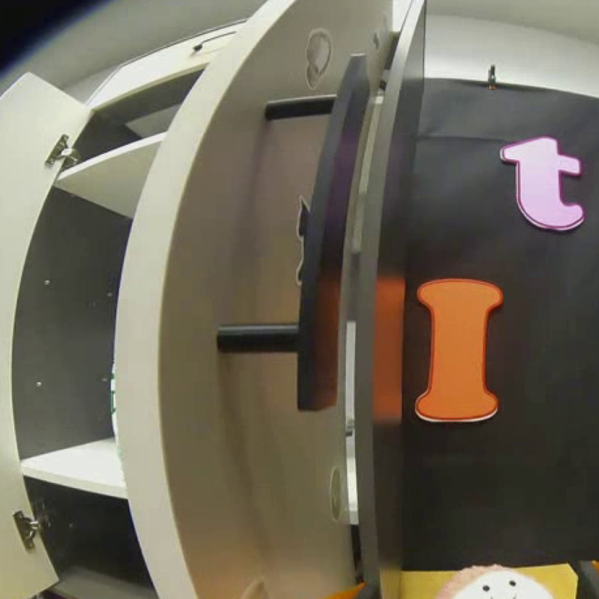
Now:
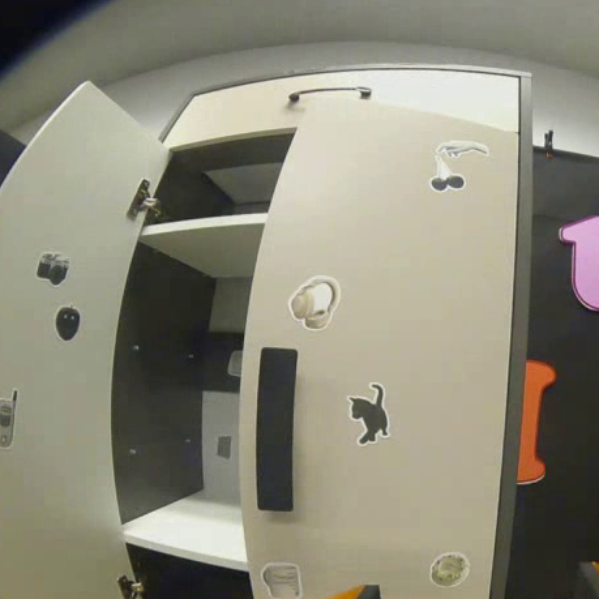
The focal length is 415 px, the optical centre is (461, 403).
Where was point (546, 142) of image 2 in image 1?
[488, 76]
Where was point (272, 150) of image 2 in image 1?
[178, 93]
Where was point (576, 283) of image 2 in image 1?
[521, 201]
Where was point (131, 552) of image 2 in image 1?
[28, 485]
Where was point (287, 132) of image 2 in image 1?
[192, 73]
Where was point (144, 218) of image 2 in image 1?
[60, 166]
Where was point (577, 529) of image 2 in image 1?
[537, 478]
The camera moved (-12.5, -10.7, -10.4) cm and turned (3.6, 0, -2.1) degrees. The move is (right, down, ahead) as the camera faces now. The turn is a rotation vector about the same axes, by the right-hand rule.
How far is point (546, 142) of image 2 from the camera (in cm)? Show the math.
Match in image 1: (488, 76)
Lens distortion: too large to triangulate
Depth by eye: about 92.5 cm
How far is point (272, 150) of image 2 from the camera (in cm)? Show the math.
Match in image 1: (178, 93)
Lens distortion: too large to triangulate
Depth by eye: about 45.9 cm
